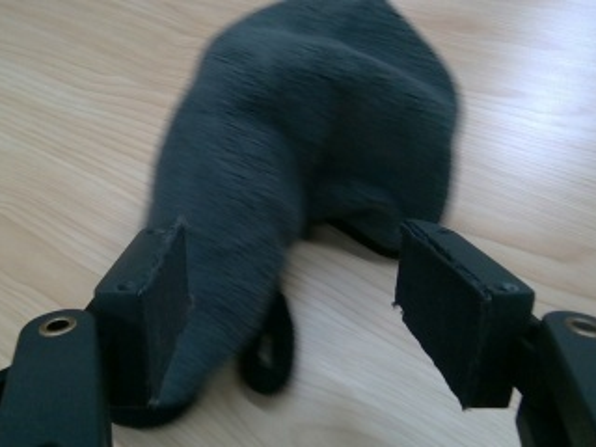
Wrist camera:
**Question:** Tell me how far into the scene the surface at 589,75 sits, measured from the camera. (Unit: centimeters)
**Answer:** 26.0 centimeters.

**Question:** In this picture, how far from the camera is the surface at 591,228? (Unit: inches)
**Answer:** 7.7 inches.

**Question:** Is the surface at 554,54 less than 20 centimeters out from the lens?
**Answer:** No.

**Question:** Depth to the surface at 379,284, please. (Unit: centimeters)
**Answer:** 17.9 centimeters.

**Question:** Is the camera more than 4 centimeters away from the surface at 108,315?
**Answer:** Yes.

